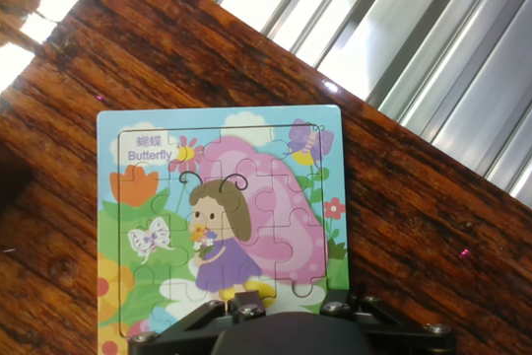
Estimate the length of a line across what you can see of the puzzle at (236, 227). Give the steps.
Real span ≈ 14.8 cm
Opposite edges: (98, 232), (345, 224)
Span in the image = √((345 - 98)² + (232 - 224)²) = 247 px
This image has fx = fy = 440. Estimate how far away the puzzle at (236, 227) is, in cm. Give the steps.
Distance = focal length × real span / span in the image = 440 × 14.8 / 247 = 26.4 cm
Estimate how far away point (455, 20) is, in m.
0.289
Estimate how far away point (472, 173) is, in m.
0.277
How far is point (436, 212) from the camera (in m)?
0.275
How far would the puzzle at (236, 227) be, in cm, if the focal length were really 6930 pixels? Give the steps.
Distance = focal length × real span / span in the image = 6930 × 14.8 / 247 = 415.2 cm
